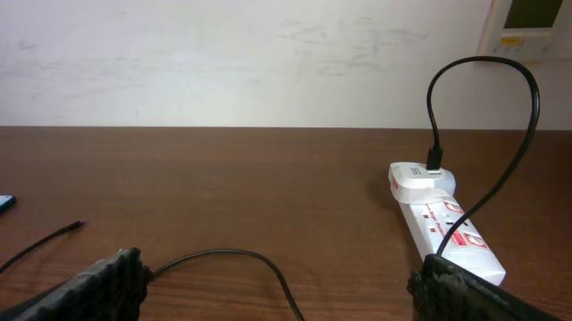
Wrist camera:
Please estimate how far the white adapter located at (422, 187) lies ahead of the gripper tips along its pointing axis. Roughly is fine. Answer: Approximately 9 inches.
Is the white adapter located at (422, 187) to your left, gripper-wise? (yes/no) Answer: No.
